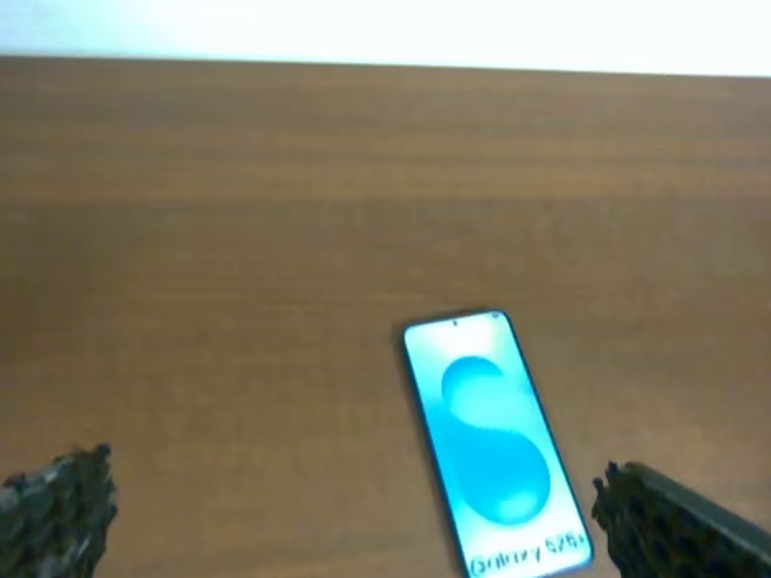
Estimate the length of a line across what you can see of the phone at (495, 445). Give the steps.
Actual span ≈ 7.5 cm
Edges: (436, 463), (550, 430)
Span in the image = √((550 - 436)² + (463 - 430)²) = 119 px
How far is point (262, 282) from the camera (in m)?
0.362
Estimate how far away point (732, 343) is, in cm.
38.0
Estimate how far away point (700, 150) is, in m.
0.468
